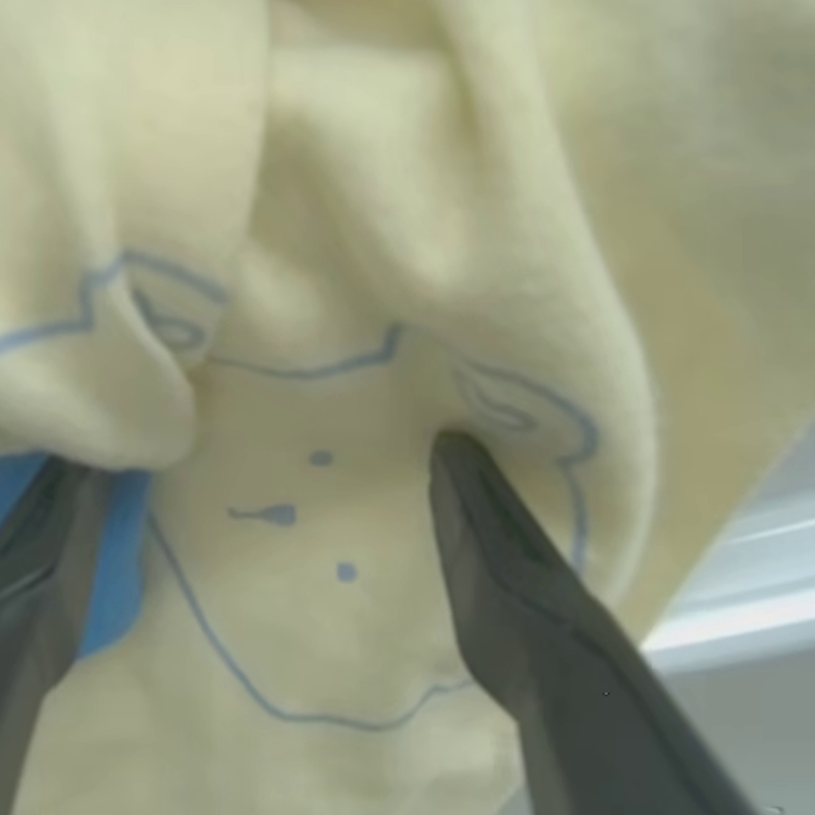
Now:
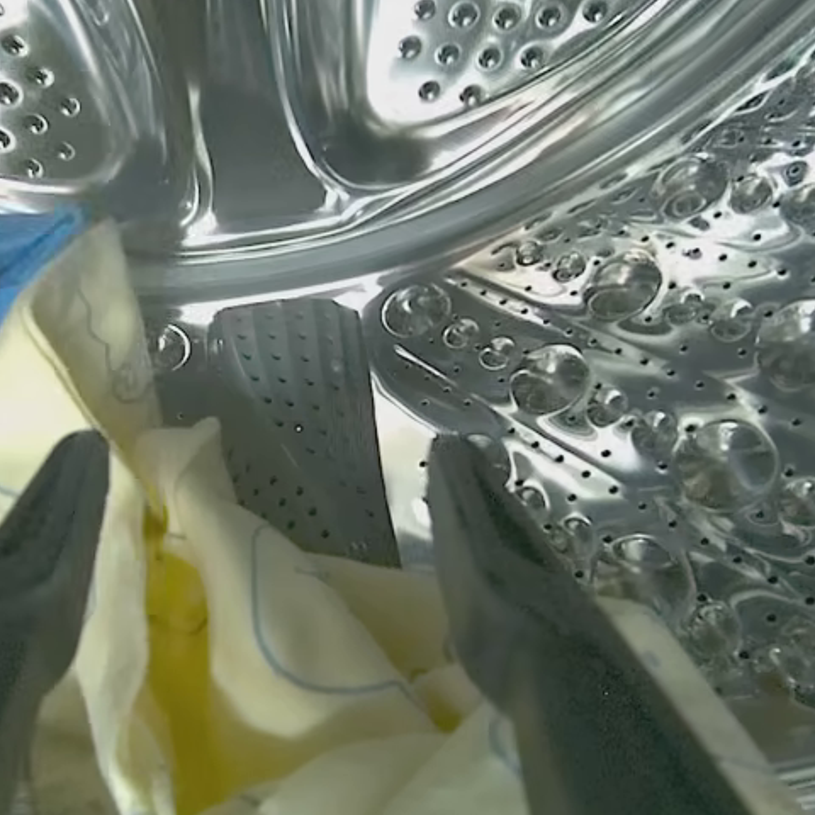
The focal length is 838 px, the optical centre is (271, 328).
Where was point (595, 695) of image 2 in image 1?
on the gripper
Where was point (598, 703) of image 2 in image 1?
on the gripper
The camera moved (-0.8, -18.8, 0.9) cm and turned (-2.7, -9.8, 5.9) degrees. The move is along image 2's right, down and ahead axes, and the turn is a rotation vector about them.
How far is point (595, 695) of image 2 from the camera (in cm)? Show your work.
Same point in image 1: it moves with the camera, so can't triangulate
Depth by eye ≈ 7.2 cm
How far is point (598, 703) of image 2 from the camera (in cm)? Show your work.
Same point in image 1: it moves with the camera, so can't triangulate
Depth by eye ≈ 7.1 cm
